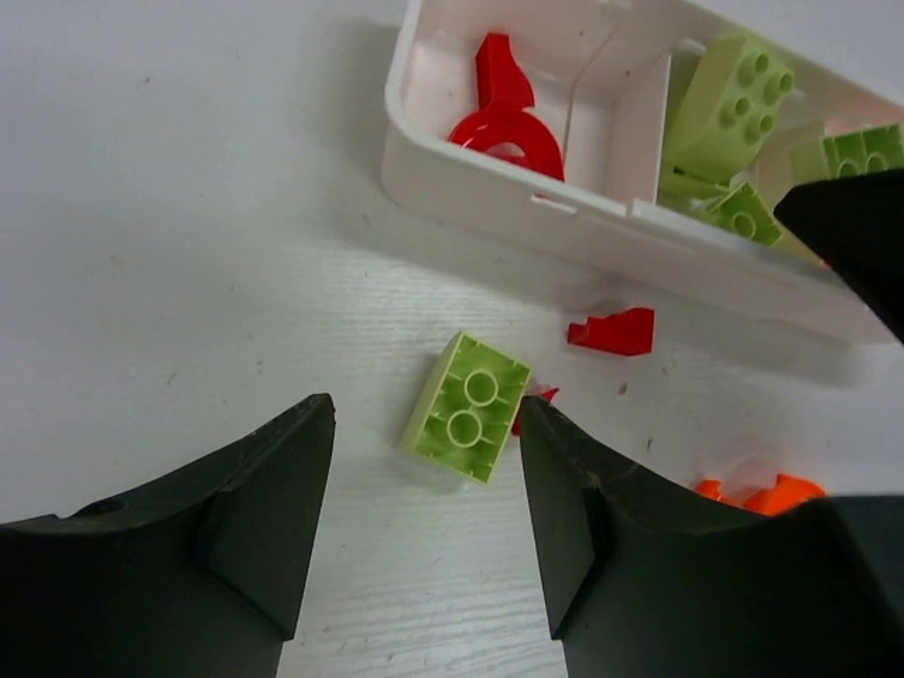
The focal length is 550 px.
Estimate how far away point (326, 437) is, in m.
0.14
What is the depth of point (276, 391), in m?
0.20
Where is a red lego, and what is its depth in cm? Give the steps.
Position in the image: (623, 332)
Endpoints: (568, 332), (653, 332)
Size in pixels = 653 - 568 = 85 px
Physical size: about 3.5 cm
Depth = focal length * physical size / size in pixels = 550 * 3.5 / 85 = 22.6 cm
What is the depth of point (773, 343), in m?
0.28
